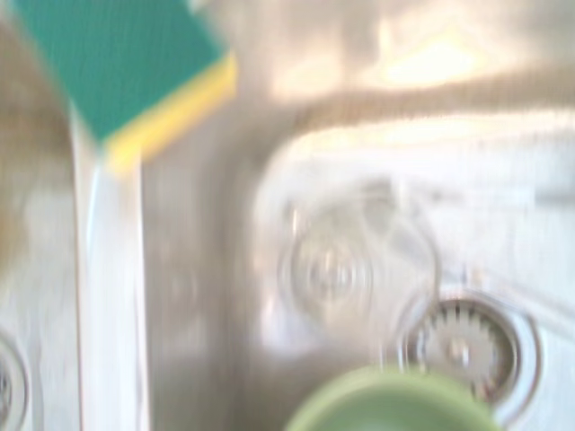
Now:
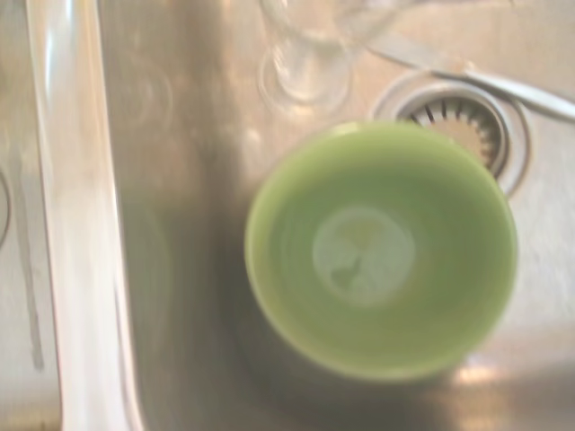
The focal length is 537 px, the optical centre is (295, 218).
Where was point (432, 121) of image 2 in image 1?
[446, 323]
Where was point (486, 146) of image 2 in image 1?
[499, 356]
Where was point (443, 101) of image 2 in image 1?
[458, 303]
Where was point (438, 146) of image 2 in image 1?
[454, 395]
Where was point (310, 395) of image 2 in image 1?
out of view
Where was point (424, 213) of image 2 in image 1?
out of view
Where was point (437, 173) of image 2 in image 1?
[451, 412]
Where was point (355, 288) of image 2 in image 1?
out of view
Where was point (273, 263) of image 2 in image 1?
out of view
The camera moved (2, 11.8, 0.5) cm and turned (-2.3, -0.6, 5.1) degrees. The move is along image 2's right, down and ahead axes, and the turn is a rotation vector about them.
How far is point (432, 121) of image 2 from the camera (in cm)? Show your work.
Same point in image 1: (446, 323)
Lens distortion: small
Corrected for the turn = (446, 323) rotated by (2.3, 0.6, -5.1) degrees = (459, 287)
Shift in y = 287 - 121 = 166 px
Pixels from centre = 287 - 218 = 69 px
Depth = (focal length × move down - pixels from centre × move ahead) / shift = (537 × 11.8 - 69 × 0.5) / 166 = (6336.6 - 34.5) / 166 = 6302.1 / 166 = 38.0 cm
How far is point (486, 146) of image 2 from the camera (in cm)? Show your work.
Same point in image 1: (499, 356)
Lens distortion: small
Corrected for the turn = (499, 356) rotated by (2.3, 0.6, -5.1) degrees = (514, 315)
Shift in y = 315 - 146 = 169 px
Pixels from centre = 315 - 218 = 97 px
Depth = (focal length × move down - pixels from centre × move ahead) / shift = (537 × 11.8 - 97 × 0.5) / 169 = (6336.6 - 48.5) / 169 = 6288.1 / 169 = 37.2 cm
